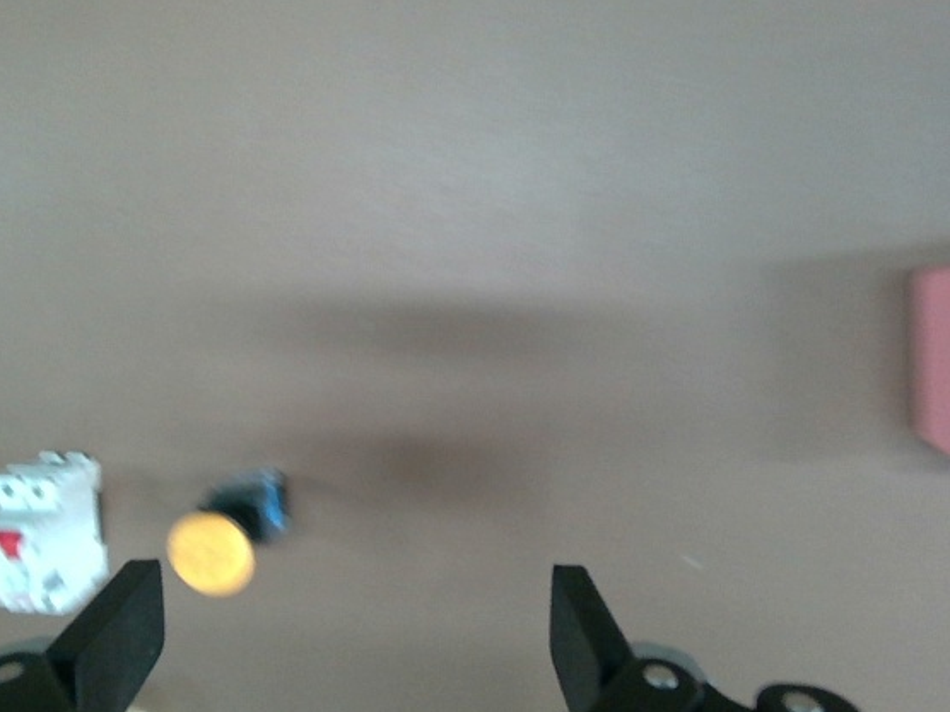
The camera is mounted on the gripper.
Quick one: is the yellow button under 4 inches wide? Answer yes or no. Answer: yes
